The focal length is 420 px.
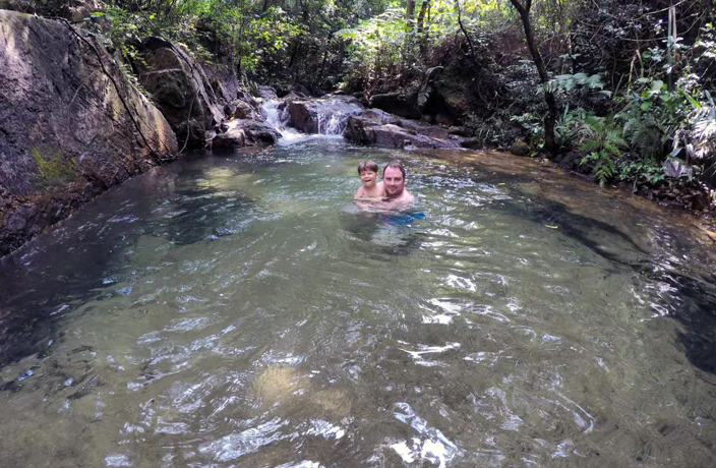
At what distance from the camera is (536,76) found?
1196cm

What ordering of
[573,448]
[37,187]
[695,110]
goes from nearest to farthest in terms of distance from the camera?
[573,448]
[37,187]
[695,110]

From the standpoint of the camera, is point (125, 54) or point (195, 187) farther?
point (125, 54)

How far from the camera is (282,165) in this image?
9031 mm

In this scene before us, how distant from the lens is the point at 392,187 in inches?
214

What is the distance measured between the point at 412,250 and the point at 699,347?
2.40 meters

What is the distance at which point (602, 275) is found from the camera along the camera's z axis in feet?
12.8

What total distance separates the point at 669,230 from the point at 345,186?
4633 mm

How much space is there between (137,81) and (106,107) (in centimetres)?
239

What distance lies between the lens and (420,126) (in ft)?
44.8

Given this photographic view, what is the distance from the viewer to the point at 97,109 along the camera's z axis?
6637 millimetres

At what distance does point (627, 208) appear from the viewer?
632 cm

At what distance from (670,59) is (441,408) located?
8.57 meters

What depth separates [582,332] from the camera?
2.96 meters

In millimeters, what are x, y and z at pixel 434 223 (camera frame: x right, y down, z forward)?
(960, -133, 5219)

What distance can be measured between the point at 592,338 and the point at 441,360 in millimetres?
1129

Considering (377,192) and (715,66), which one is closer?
(377,192)

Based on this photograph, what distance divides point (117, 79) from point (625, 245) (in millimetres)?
8323

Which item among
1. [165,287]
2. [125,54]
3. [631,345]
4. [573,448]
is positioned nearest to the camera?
[573,448]

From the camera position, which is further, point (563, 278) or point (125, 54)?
point (125, 54)

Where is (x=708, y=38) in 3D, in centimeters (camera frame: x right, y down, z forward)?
(643, -360, 767)

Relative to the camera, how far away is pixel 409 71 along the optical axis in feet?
51.1

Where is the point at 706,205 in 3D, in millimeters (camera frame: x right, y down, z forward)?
(5113, -425, 6129)
